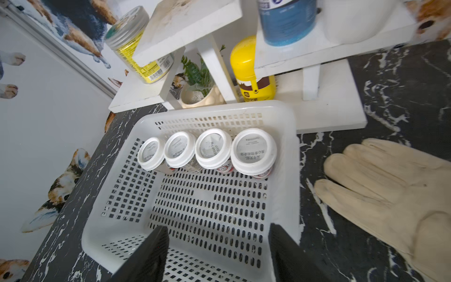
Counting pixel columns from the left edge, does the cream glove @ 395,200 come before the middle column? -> no
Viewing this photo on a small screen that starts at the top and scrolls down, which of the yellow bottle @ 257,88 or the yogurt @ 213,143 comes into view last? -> the yogurt
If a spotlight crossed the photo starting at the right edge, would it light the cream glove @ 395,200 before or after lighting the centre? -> before
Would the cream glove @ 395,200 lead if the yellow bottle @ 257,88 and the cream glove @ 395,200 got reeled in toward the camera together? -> yes
